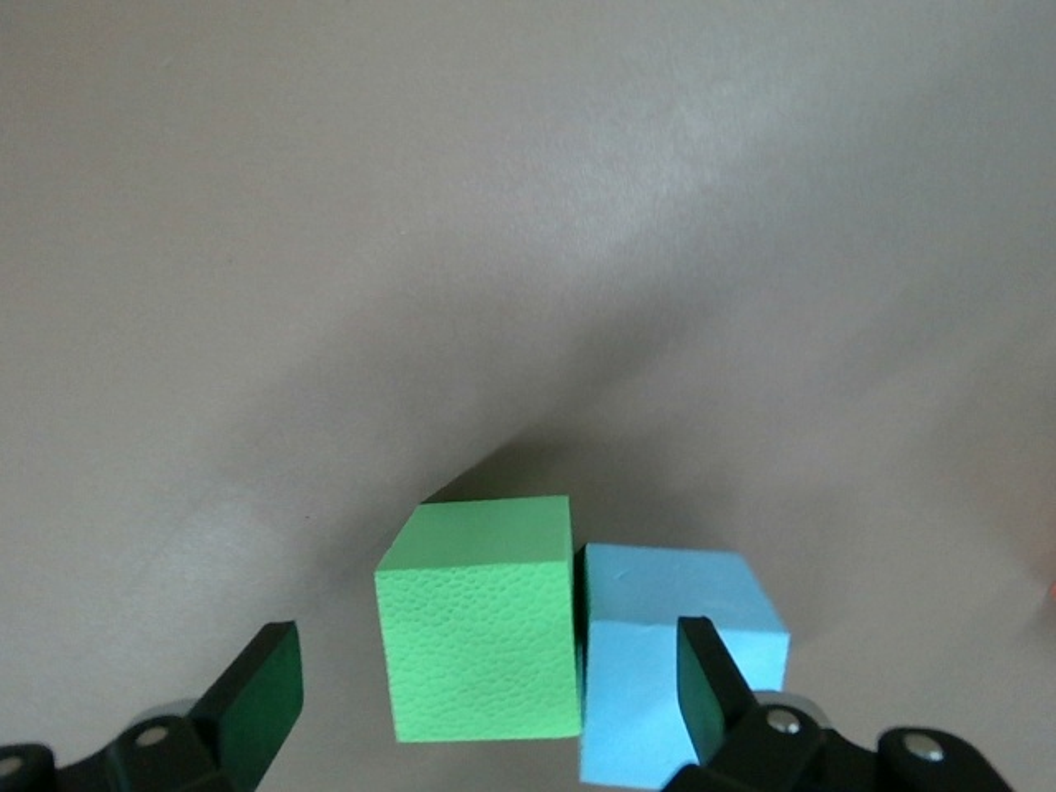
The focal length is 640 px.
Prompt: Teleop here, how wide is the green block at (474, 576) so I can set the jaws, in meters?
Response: Something like 0.059 m.

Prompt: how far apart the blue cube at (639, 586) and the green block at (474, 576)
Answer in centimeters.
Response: ~6.2 cm

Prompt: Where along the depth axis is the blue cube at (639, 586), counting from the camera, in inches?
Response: Depth: 8.7 in.

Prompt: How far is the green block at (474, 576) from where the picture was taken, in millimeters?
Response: The camera is 195 mm from the green block at (474, 576).

